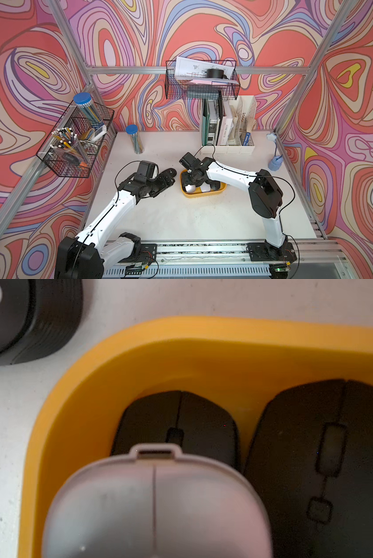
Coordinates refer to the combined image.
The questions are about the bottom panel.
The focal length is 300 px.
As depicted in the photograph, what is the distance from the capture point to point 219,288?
14.1cm

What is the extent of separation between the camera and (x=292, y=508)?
99mm

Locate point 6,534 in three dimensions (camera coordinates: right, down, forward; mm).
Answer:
(-107, 64, 167)

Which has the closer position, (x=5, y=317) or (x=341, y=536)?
(x=341, y=536)

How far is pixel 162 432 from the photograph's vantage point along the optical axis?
121 mm

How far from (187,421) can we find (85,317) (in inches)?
3.07

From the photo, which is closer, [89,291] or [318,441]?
[318,441]

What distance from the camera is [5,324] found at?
0.421 feet

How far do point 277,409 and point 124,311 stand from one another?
0.290 ft

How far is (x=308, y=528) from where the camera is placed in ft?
0.319

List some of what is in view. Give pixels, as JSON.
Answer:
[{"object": "box", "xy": [213, 333]}]

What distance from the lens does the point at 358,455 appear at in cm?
9.8

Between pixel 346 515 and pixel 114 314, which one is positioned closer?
pixel 346 515

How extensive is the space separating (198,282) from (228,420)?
6.6 cm

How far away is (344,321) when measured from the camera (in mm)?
137

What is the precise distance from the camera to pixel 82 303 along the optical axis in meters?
0.147

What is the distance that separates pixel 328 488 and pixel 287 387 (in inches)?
1.39

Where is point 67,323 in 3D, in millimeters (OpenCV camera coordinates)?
(-59, -43, 141)
